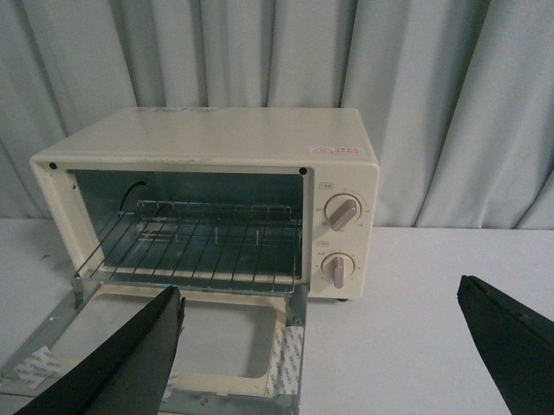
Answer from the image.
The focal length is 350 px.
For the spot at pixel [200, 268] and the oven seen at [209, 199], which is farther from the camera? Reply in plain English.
The oven seen at [209, 199], by depth.

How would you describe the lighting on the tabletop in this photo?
The tabletop is lit by soft, fairly even light without harsh shadows.

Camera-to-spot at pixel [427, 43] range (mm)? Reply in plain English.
Roughly 438 millimeters from the viewpoint.

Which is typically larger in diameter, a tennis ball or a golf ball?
A tennis ball

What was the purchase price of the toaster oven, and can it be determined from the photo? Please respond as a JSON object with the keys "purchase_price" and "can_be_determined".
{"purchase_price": null, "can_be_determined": false}

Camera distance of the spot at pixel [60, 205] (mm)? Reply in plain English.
The camera is 385 millimeters from the spot at pixel [60, 205].

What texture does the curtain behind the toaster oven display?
Soft vertical folds

